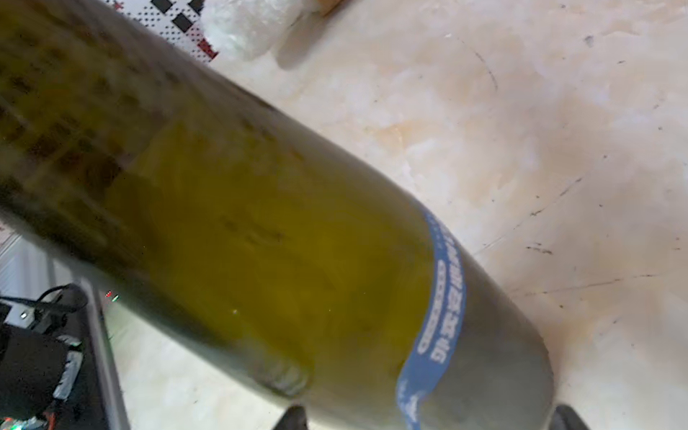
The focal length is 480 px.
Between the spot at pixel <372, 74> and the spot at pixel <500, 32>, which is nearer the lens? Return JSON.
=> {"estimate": "spot at pixel <500, 32>"}
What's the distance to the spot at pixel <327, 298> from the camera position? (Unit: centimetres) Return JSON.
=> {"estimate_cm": 12.5}
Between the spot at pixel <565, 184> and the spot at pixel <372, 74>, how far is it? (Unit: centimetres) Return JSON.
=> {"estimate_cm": 22.0}
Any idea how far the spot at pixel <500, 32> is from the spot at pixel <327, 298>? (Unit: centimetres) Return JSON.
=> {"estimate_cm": 32.3}
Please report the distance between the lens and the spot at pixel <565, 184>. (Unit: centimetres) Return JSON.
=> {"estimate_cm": 28.5}
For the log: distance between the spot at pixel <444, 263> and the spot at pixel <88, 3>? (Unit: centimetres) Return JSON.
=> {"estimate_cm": 11.0}
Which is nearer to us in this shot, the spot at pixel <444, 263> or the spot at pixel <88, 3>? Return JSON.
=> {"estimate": "spot at pixel <88, 3>"}
